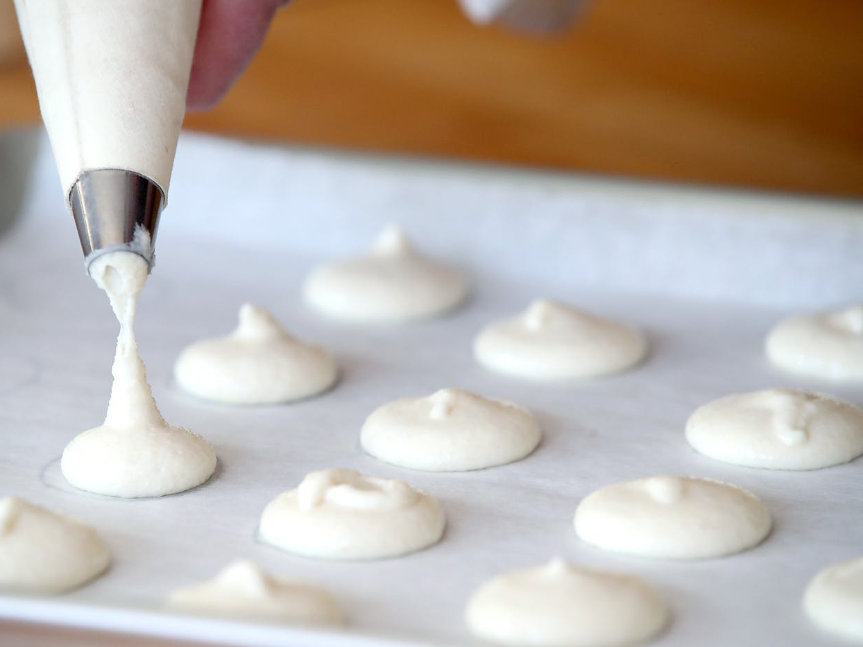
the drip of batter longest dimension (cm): 5.7
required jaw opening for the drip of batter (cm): 3.2
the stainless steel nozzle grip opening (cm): 2.3
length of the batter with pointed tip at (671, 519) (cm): 4.3
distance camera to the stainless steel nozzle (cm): 40.8
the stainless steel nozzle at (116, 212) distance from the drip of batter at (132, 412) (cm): 6.5
